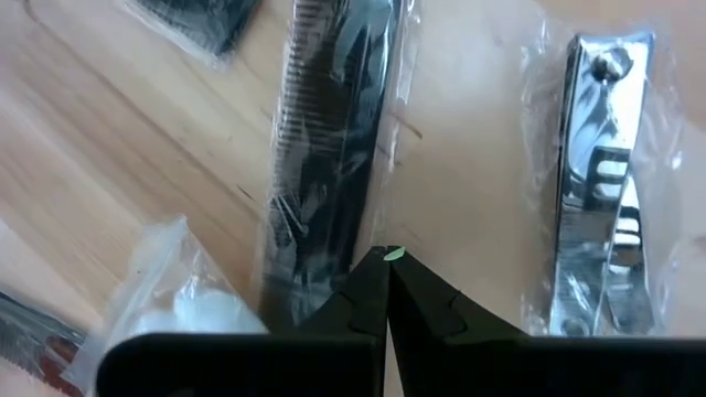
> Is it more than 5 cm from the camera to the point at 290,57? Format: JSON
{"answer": true}
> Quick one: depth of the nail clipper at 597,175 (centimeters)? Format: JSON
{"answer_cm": 8.7}
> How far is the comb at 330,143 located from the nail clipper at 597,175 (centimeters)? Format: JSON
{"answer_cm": 6.9}
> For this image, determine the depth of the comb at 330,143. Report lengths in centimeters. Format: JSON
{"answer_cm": 10.4}
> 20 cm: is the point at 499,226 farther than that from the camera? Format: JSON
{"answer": false}
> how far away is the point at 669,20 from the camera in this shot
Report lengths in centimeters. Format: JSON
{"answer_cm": 8.4}
